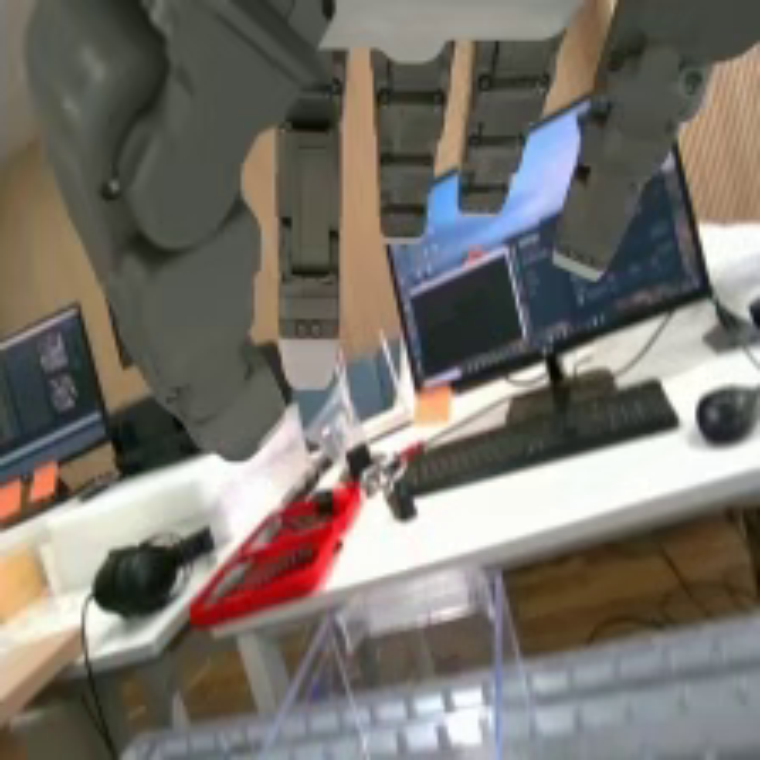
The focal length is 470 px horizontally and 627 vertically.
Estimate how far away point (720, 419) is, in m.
0.540
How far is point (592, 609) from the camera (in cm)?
160.2
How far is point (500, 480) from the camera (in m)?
0.706
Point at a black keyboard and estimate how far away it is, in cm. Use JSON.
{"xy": [639, 408], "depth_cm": 68.8}
